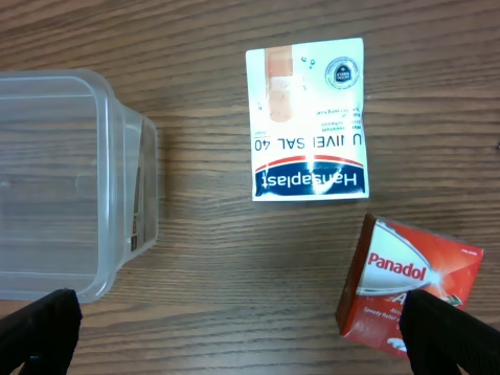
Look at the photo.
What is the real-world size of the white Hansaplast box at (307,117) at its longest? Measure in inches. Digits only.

4.2

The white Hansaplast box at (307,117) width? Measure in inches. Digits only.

2.9

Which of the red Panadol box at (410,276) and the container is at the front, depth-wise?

red Panadol box

